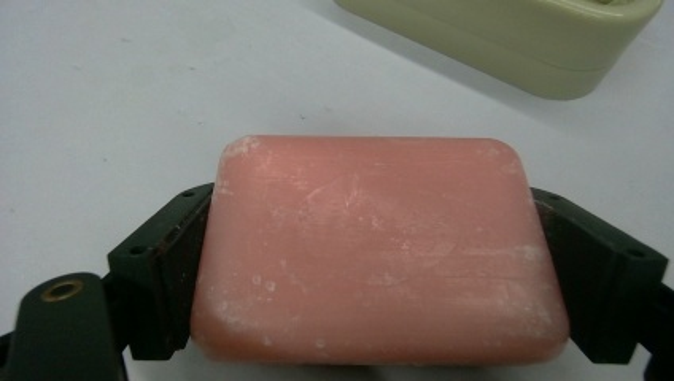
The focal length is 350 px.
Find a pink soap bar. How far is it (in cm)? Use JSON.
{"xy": [377, 264], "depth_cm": 6.9}
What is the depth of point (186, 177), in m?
0.118
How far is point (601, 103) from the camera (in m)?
0.131
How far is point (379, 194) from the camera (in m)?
0.077
